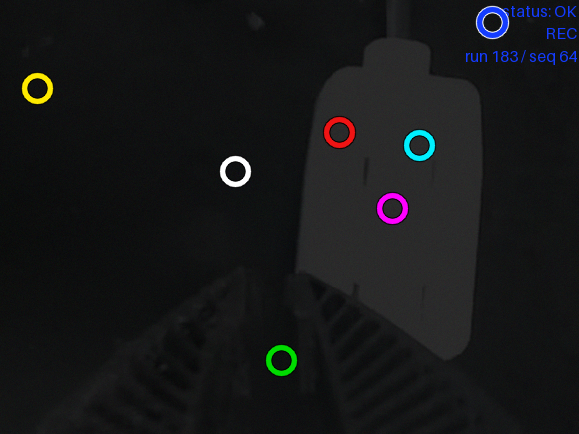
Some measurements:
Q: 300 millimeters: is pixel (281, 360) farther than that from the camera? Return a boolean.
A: False
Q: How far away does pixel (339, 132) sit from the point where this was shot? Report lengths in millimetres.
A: About 147 millimeters.
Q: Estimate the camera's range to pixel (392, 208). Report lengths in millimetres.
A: About 144 millimeters.
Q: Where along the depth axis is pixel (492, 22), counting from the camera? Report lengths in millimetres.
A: About 152 millimeters.
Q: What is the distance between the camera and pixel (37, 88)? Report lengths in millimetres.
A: About 150 millimeters.
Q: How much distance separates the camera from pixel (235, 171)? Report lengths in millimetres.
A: About 151 millimeters.
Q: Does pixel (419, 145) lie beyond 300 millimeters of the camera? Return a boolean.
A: False
